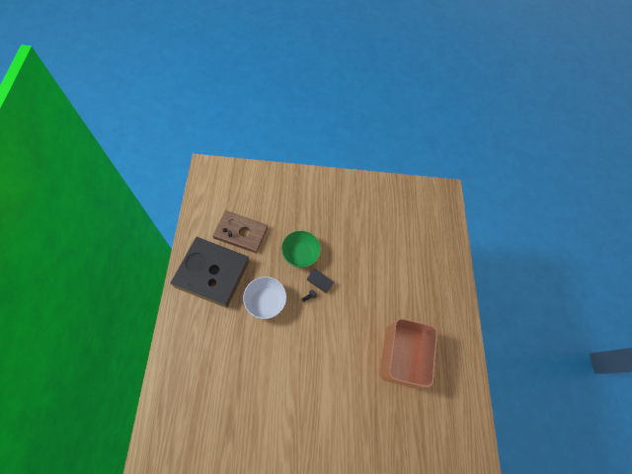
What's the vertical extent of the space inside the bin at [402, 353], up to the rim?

7 centimeters

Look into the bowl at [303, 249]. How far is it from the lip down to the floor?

4 centimeters

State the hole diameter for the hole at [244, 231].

3 centimeters

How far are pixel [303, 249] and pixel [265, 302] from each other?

17 centimeters

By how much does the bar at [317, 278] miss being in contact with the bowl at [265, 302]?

7 centimeters

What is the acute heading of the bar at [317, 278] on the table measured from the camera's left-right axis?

34 deg

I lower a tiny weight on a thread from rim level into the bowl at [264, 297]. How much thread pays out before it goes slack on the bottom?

4 centimeters

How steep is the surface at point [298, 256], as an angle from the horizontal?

0 deg

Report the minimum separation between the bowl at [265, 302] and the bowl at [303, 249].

6 centimeters

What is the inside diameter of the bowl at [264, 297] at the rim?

10 centimeters

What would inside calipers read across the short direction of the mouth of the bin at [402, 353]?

9 centimeters

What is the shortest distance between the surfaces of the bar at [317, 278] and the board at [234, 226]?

15 centimeters

